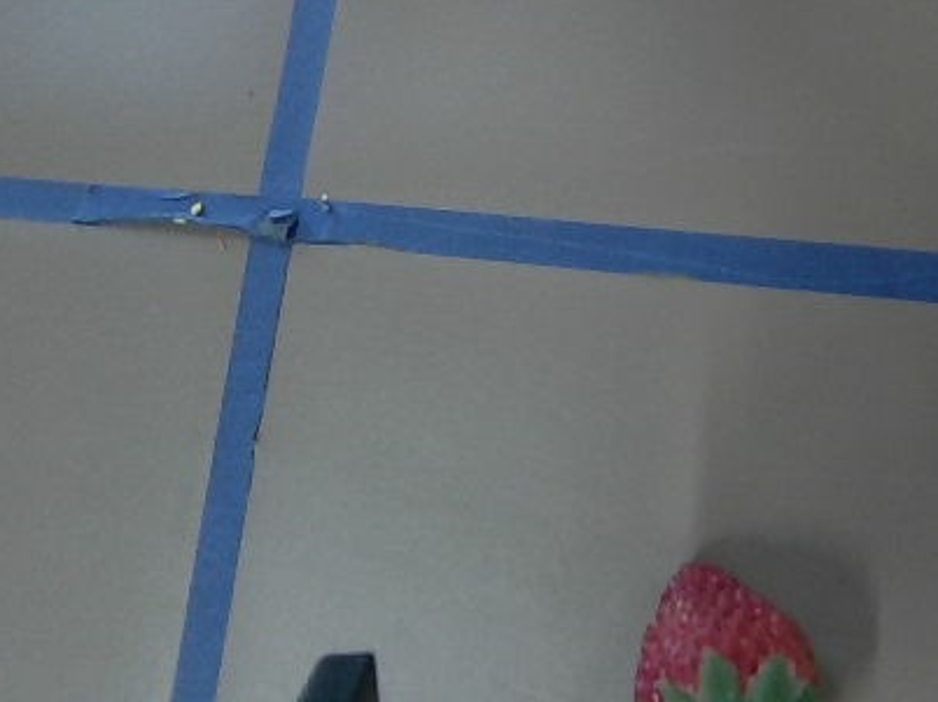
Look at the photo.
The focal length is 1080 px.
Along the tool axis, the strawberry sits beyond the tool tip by 2.3cm.
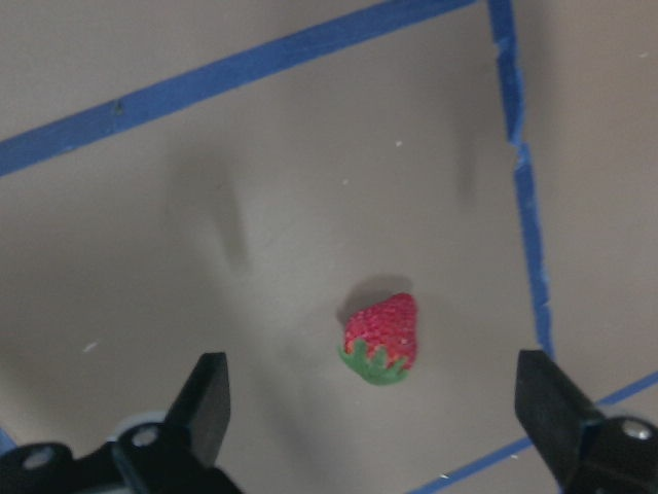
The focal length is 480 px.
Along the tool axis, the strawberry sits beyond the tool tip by 4.1cm.
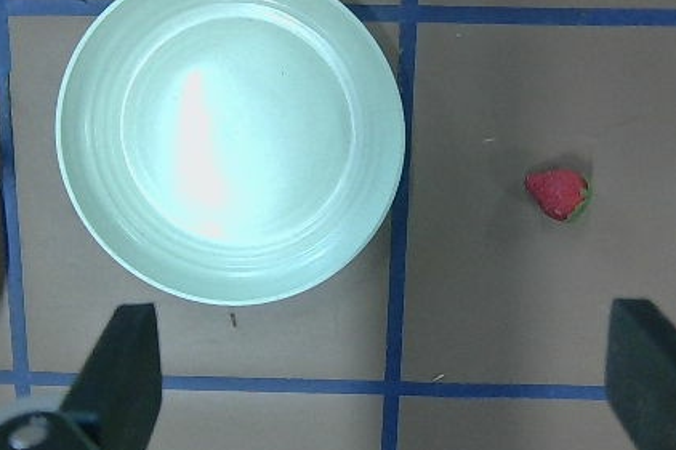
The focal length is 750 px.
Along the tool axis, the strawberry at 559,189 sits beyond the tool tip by 26.5cm.
